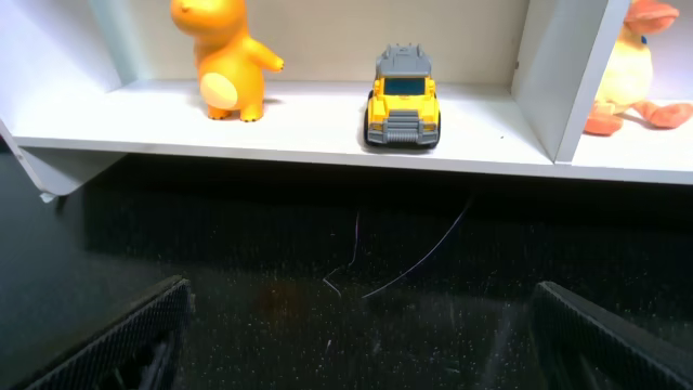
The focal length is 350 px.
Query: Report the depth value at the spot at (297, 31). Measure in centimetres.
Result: Somewhere near 44.0 centimetres.
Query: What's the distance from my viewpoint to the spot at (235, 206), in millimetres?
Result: Maybe 399 millimetres.
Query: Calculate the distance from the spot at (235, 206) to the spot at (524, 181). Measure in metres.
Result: Roughly 0.338 metres.
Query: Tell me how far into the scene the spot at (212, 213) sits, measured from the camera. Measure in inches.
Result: That's 15.3 inches.
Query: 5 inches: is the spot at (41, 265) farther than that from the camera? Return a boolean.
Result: true
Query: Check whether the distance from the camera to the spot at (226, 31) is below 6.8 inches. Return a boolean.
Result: false
